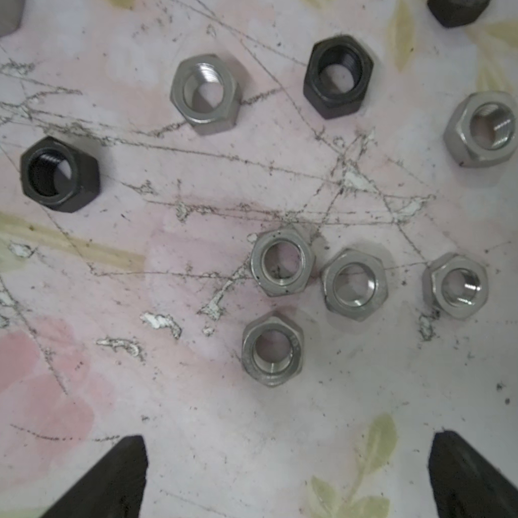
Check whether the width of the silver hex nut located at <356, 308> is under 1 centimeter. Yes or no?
no

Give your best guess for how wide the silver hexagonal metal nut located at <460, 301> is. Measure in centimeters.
2.6 centimeters

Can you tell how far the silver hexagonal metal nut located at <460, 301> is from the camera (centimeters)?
13.7 centimeters

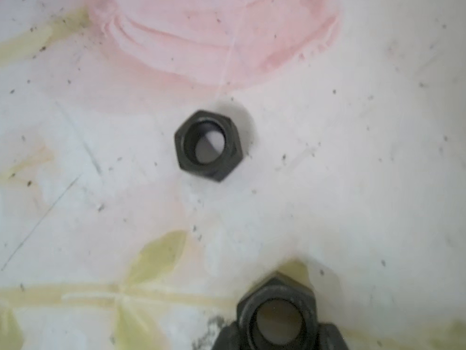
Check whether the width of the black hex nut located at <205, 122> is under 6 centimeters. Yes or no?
yes

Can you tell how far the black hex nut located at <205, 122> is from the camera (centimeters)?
11.2 centimeters

